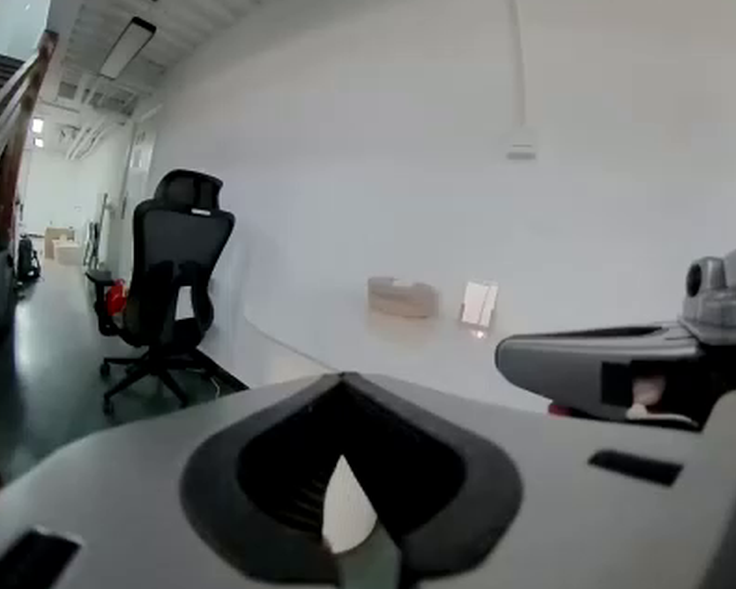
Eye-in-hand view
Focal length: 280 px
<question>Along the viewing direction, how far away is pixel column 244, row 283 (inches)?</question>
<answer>54.6 in</answer>
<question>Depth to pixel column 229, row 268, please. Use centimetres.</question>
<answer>144.9 cm</answer>
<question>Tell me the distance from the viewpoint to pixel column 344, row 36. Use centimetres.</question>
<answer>97.0 cm</answer>
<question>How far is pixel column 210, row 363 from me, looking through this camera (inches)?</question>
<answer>63.0 in</answer>
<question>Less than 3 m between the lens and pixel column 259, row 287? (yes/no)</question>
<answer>yes</answer>
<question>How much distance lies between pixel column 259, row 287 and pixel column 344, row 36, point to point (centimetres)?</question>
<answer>131.1 cm</answer>
